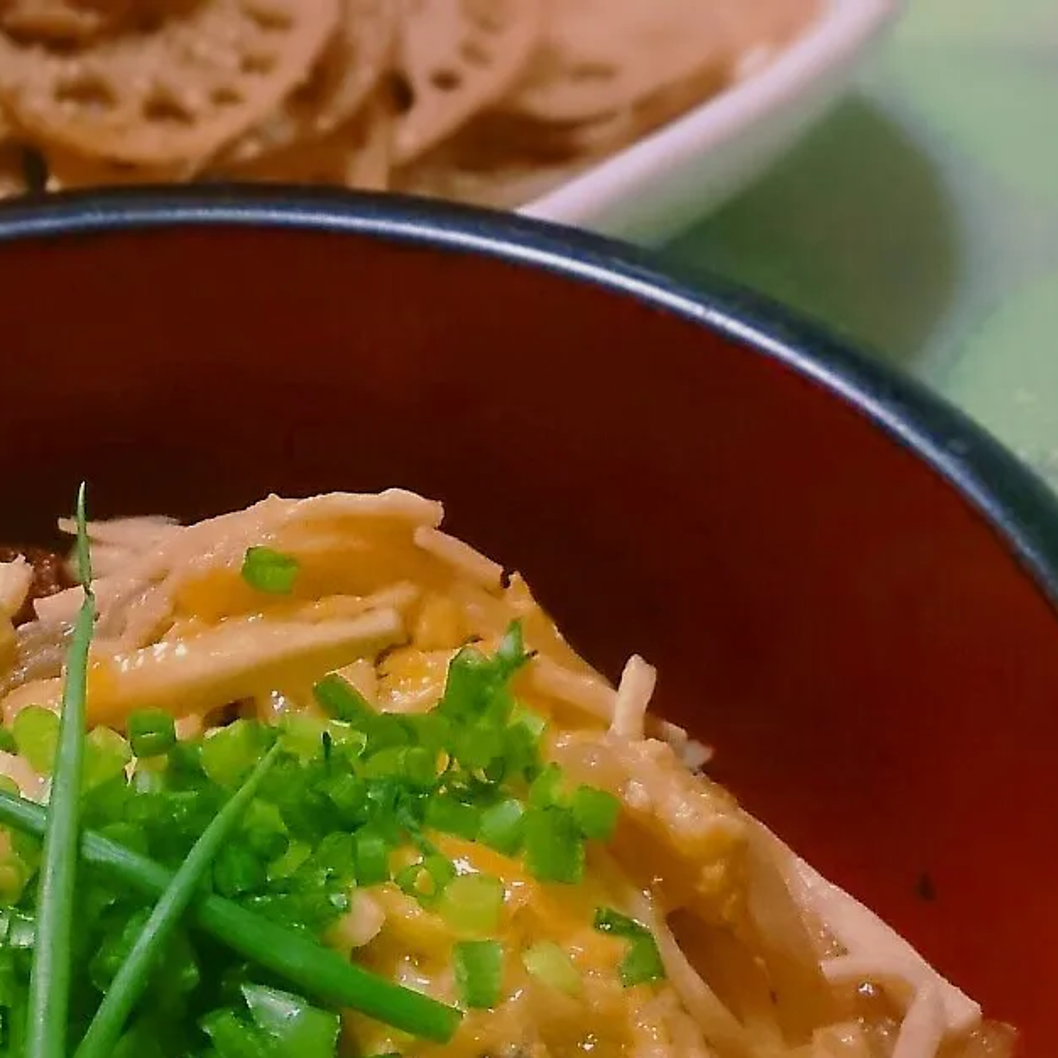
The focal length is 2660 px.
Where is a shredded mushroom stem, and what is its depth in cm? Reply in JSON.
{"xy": [220, 666], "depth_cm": 21.5}
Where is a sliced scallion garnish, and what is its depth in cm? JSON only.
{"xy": [53, 972], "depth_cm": 18.3}
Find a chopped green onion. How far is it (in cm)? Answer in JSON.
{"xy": [93, 850], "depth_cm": 19.1}
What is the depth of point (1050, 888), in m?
0.210
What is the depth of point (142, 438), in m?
0.248
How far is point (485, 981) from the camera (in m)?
0.193
